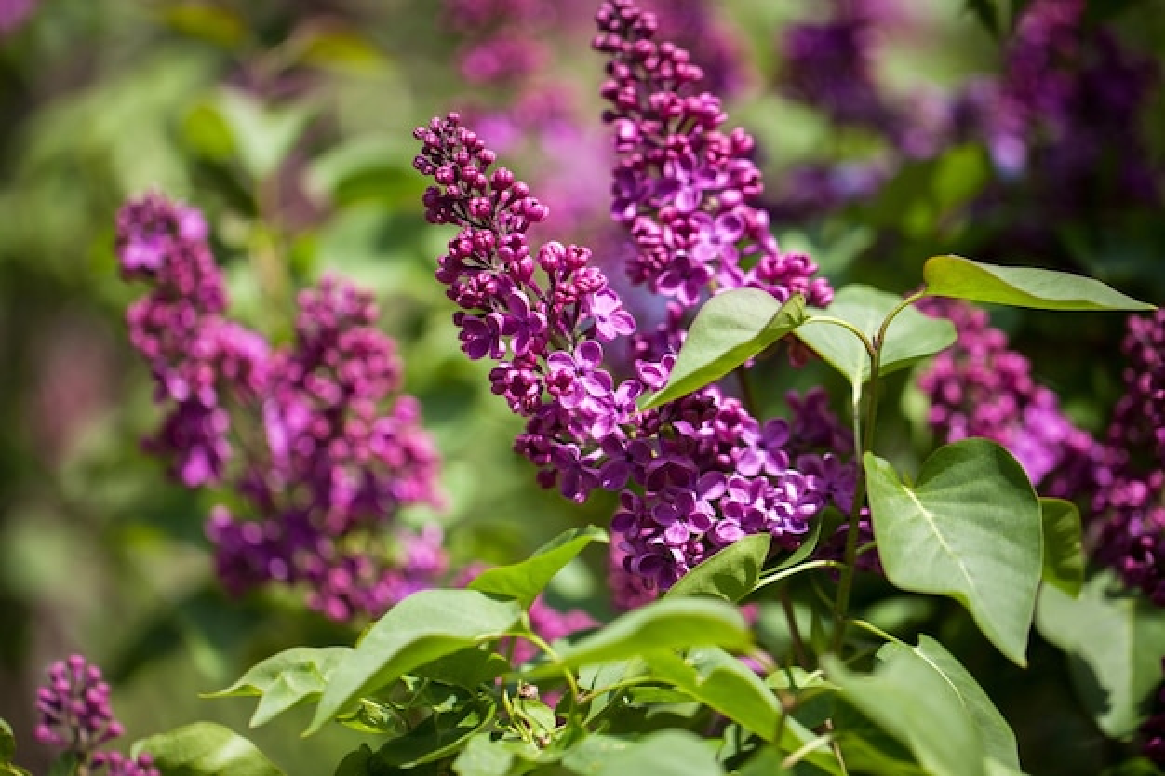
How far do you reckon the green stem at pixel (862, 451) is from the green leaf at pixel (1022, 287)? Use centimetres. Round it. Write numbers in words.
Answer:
eight centimetres
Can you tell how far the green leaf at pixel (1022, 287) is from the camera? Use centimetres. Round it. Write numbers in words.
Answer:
forty-eight centimetres
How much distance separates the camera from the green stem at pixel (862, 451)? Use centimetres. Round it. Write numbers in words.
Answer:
fifty-four centimetres
